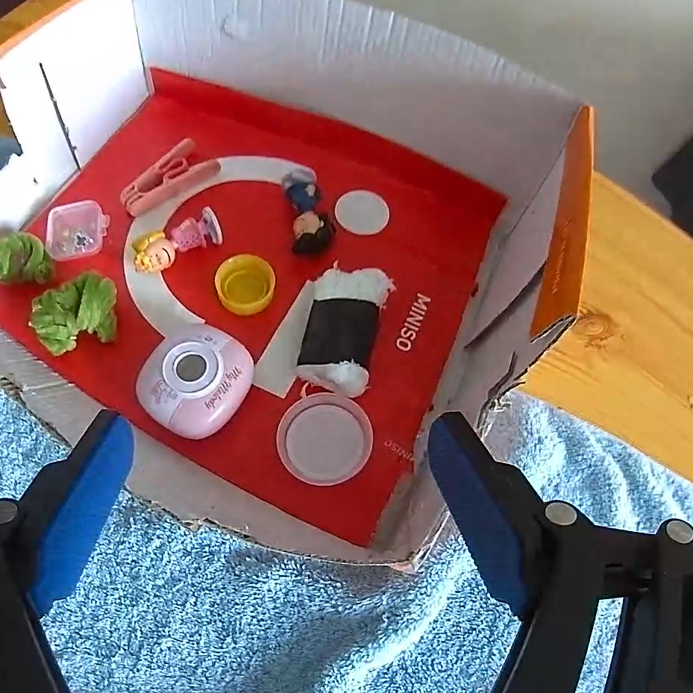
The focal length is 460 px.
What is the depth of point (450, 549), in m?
0.170
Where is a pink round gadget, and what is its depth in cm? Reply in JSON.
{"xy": [196, 377], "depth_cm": 18.5}
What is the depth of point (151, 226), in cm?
24.8
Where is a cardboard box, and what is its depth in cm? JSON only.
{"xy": [394, 77], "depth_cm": 21.1}
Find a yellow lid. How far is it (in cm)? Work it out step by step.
Pixel: (245, 283)
Opposite edges: (215, 285), (274, 285)
Size in pixels = 274 - 215 = 59 px
Real size ~ 2.9 cm
Depth = focal length * real size / size in pixels = 460 * 2.9 / 59 = 22.6 cm
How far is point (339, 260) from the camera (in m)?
0.239
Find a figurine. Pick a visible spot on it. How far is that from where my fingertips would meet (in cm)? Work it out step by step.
Where the fingertips would meet: pixel (283, 425), depth ~ 12.9 cm
Figurine: pixel (154, 249), depth ~ 22.4 cm
Forward = object depth - fingertip depth = 22.4 - 12.9 = 9.5 cm
Right of the fingertips ~ -6.4 cm
Down from the fingertips ~ -6.1 cm
Distance = sqrt(forward**2 + right**2 + down**2) = sqrt(9.5**2 + (-6.4)**2 + (-6.1)**2) = 13.0 cm
